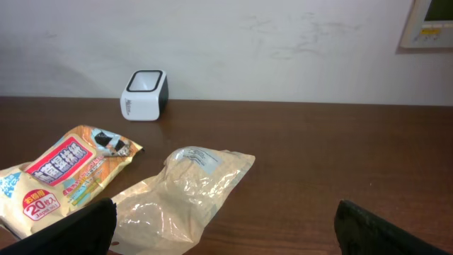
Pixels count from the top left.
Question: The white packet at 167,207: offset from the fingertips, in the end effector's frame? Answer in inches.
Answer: left by 2.8, down by 5.4, forward by 5.7

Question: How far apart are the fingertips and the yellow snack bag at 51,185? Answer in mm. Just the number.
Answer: 311

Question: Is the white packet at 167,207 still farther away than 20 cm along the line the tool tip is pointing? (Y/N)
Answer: N.

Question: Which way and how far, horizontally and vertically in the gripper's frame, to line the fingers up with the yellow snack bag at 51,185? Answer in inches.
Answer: left by 9.1, down by 4.9

